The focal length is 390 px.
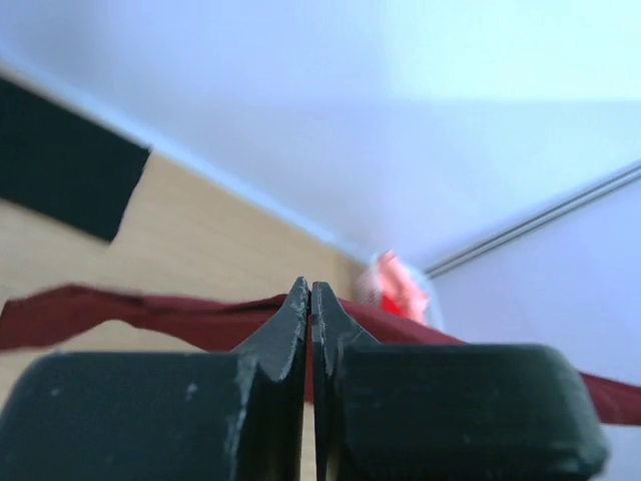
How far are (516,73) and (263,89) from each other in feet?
1.538

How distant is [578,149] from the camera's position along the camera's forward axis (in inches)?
33.96

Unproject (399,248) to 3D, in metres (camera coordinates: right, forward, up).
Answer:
(0.222, 1.127, -0.015)

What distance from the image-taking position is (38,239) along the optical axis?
0.576 metres

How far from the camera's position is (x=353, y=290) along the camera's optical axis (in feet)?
3.459

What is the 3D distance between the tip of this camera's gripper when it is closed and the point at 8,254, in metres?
0.583

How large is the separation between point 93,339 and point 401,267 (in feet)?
2.292

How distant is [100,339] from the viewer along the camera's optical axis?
0.571 meters

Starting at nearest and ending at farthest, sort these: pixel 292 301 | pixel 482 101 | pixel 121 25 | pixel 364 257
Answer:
pixel 292 301
pixel 121 25
pixel 482 101
pixel 364 257

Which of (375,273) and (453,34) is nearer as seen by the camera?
(453,34)

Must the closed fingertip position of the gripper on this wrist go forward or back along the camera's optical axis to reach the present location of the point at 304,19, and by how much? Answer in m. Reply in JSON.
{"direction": "forward", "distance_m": 0.493}

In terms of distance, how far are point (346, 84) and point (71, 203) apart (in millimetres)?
514

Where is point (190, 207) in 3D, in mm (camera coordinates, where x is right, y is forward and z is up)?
(-268, 804, 71)

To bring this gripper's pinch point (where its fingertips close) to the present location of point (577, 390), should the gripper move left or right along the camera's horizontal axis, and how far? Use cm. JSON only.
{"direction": "right", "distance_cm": 2.5}

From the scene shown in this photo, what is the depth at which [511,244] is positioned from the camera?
3.557 feet

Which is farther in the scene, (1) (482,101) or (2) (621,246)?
(2) (621,246)

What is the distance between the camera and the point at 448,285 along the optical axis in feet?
3.884

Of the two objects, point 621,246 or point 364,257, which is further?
point 364,257

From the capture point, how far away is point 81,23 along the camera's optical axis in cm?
64.1

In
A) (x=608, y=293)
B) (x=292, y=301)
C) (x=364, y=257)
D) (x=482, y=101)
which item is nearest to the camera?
(x=292, y=301)

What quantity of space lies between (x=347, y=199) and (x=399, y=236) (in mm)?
212

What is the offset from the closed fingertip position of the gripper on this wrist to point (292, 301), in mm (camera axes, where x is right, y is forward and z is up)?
(-6, -27, 0)

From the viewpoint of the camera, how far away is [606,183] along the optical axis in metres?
0.936

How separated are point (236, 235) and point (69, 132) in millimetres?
357

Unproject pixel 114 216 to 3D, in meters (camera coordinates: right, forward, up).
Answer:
(-0.349, 0.660, 0.043)

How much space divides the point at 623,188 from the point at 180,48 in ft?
3.330

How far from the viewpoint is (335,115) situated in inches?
30.92
